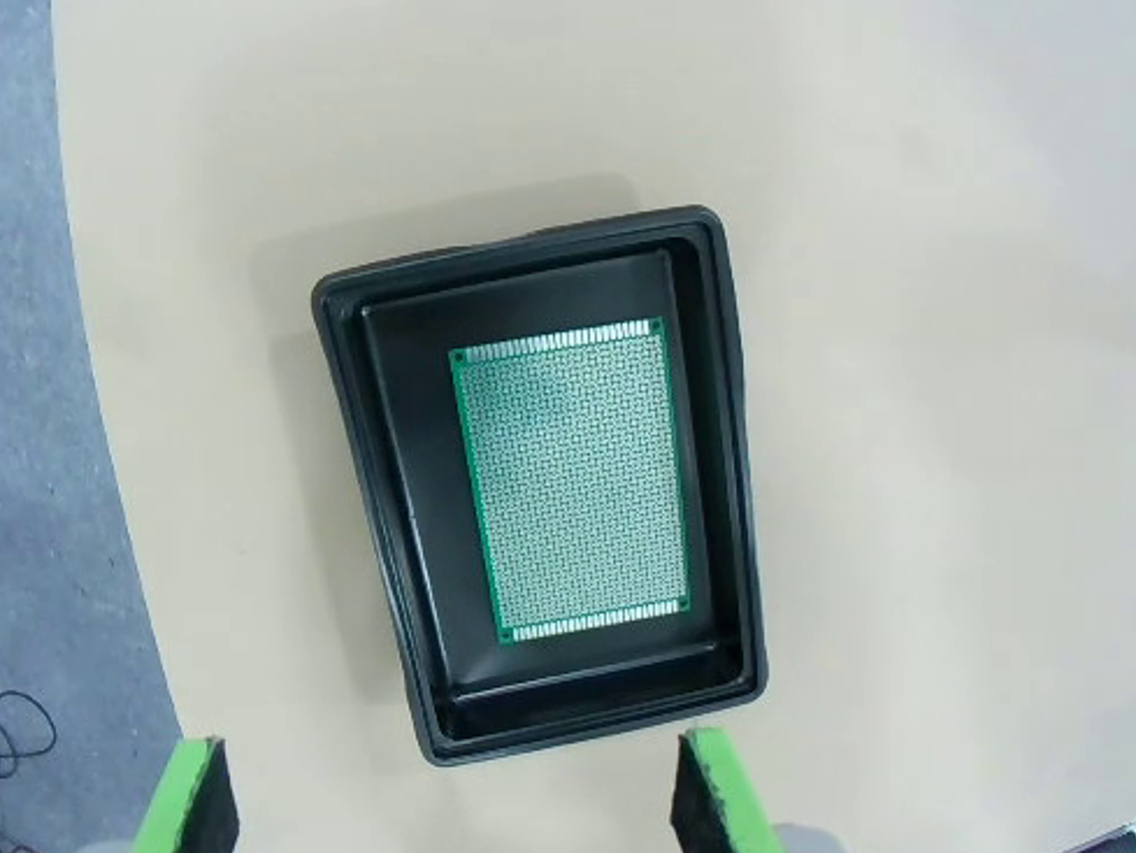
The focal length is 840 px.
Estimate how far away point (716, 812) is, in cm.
12.1
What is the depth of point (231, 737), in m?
0.35
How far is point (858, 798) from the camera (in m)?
0.37
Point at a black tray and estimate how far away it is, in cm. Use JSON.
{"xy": [486, 693], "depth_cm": 33.6}
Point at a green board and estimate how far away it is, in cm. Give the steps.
Position in the image: (563, 412)
Edges: (476, 497), (678, 465)
Span in pixels = √((678 − 476)² + (497 − 465)²) = 205 px
Actual span ≈ 7.8 cm
Depth = focal length × actual span ÷ span in pixels = 840 × 7.8 ÷ 205 = 32.0 cm
